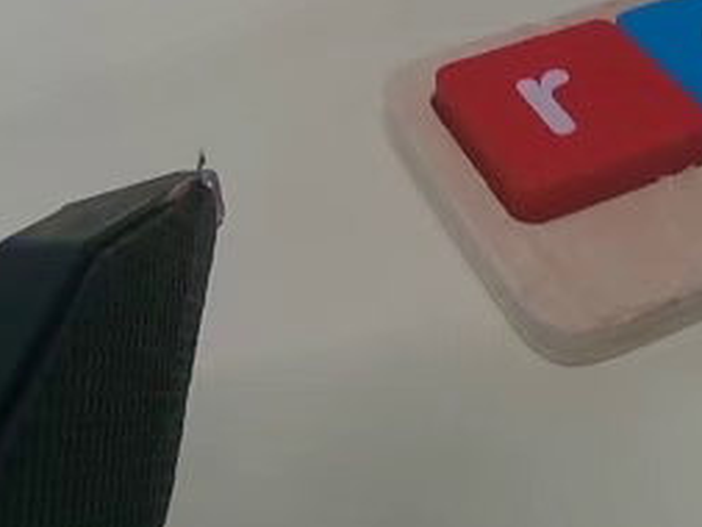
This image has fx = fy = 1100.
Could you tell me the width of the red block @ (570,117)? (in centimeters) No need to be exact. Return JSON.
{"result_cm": 3}
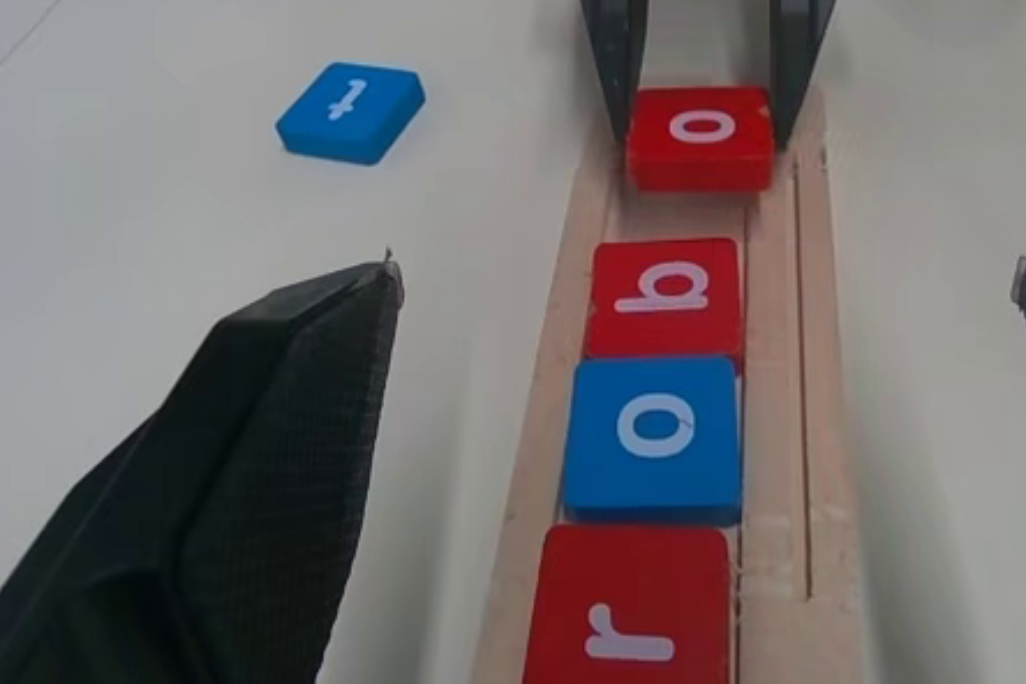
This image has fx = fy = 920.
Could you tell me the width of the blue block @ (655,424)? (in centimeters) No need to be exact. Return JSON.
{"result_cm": 3}
